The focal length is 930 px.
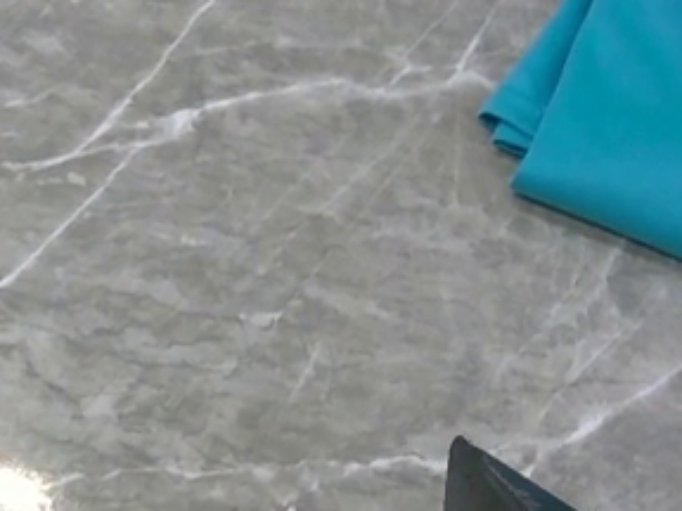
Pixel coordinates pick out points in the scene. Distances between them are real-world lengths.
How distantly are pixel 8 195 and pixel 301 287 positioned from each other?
136 mm

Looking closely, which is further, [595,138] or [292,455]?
[595,138]

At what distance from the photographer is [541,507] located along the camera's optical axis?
0.372 ft

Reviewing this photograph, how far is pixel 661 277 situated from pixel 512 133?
0.091m

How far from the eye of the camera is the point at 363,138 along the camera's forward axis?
1.441ft

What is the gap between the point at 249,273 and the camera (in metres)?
0.401

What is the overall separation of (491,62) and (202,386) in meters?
0.214

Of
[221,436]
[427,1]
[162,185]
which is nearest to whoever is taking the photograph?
[221,436]

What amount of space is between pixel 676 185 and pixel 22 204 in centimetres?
28.0

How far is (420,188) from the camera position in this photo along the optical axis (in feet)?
1.414

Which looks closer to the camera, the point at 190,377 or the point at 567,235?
the point at 190,377

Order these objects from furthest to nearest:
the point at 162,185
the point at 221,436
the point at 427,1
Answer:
1. the point at 427,1
2. the point at 162,185
3. the point at 221,436

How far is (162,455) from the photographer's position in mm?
360

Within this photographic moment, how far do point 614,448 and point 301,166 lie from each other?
180mm

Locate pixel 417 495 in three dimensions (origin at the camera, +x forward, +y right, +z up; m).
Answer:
(0.368, 0.030, -0.096)

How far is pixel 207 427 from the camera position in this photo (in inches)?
14.49

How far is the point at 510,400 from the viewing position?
391mm

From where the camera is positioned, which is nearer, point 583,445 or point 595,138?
point 583,445

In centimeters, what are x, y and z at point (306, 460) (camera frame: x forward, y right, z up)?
(36.8, -1.4, -8.2)

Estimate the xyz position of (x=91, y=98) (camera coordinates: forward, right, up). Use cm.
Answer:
(42.9, -11.6, 7.3)

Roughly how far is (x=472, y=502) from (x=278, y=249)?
0.284 meters

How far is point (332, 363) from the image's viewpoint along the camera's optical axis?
38.8 cm

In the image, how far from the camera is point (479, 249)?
0.421 m
